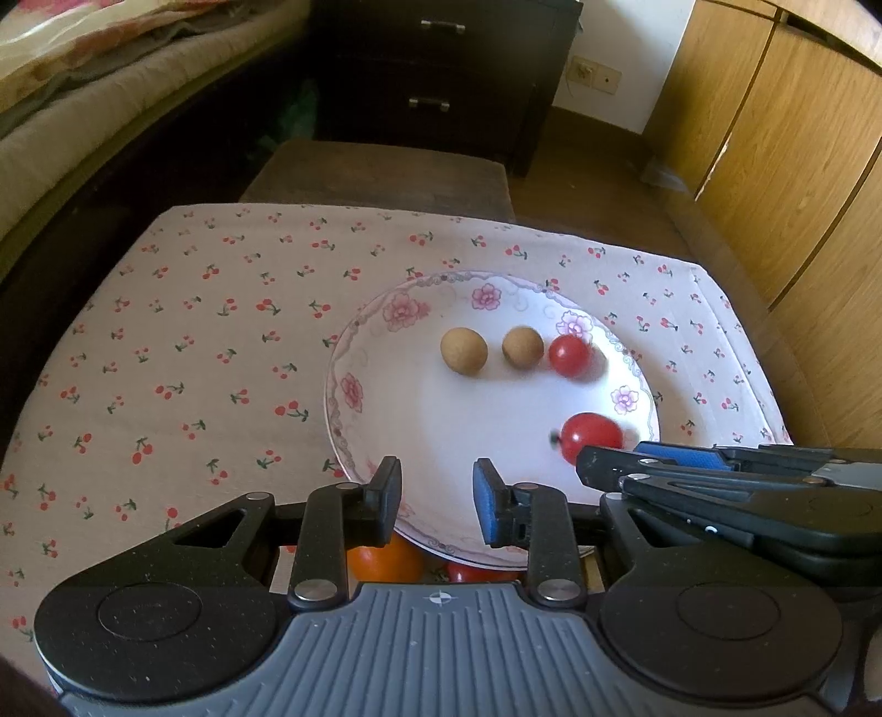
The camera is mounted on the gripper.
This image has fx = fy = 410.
Prompt: Does the red tomato seen at (x=568, y=352) measure less than 60 mm from side to side?
Response: yes

